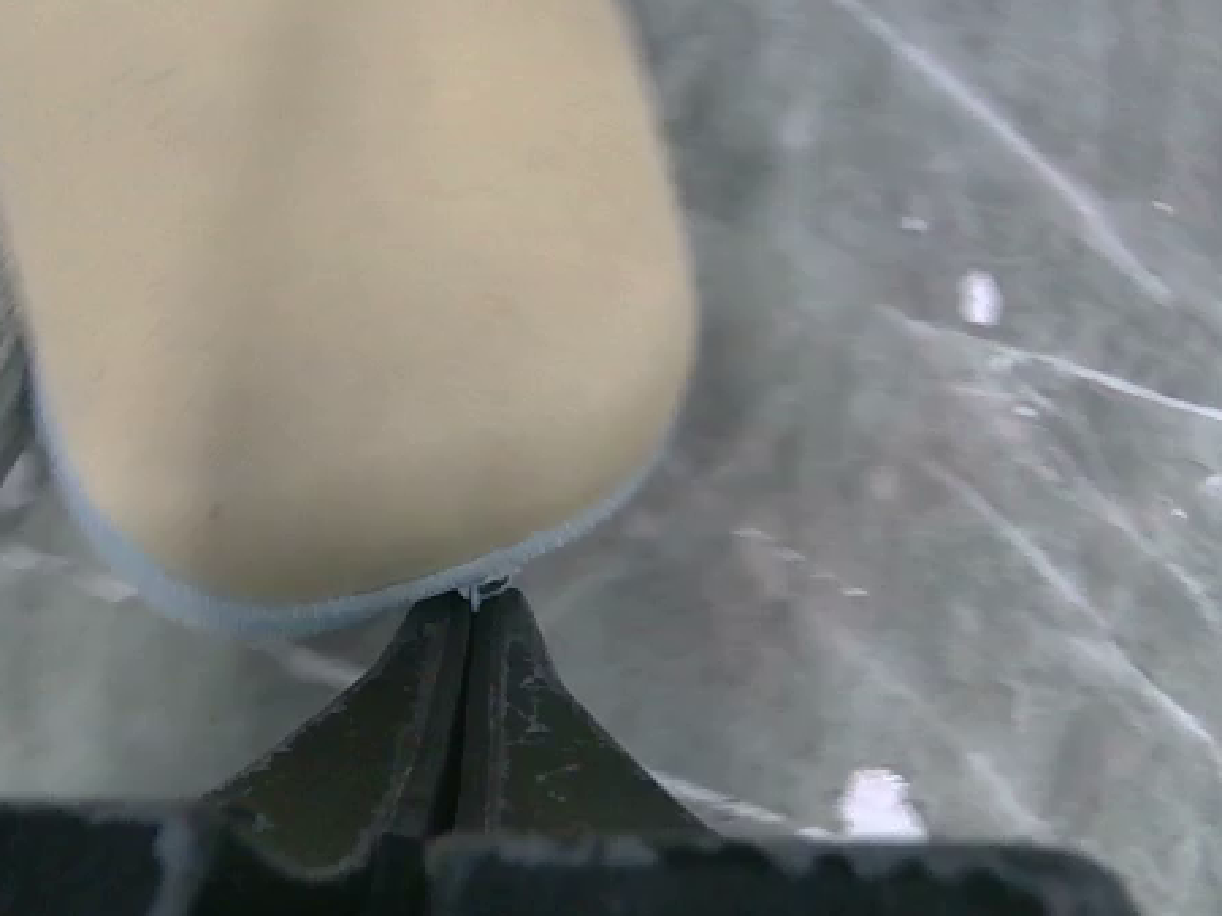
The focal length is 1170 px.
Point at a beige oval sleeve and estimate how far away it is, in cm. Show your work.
Position in the image: (291, 39)
Endpoints: (7, 241), (640, 82)
Apparent span = √((640 - 7)² + (241 - 82)²) = 653 px
True span ≈ 7.1 cm
Distance = focal length × true span / apparent span = 1170 × 7.1 / 653 = 12.7 cm
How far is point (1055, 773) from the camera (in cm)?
16.7
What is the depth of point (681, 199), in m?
0.17
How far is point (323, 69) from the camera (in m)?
0.12
